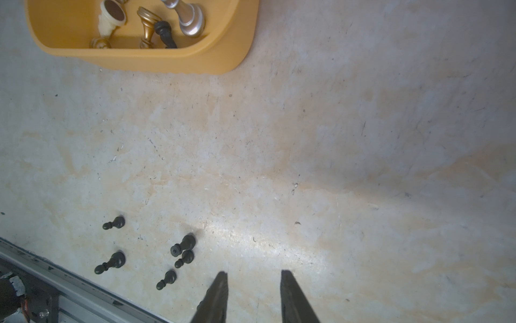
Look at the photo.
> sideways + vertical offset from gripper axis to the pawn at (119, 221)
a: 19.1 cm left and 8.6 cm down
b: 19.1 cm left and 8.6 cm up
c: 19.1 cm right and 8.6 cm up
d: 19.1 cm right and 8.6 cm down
a: 19.1 cm left and 8.6 cm down
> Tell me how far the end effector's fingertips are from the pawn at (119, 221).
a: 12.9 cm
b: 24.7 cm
b: 24.7 cm
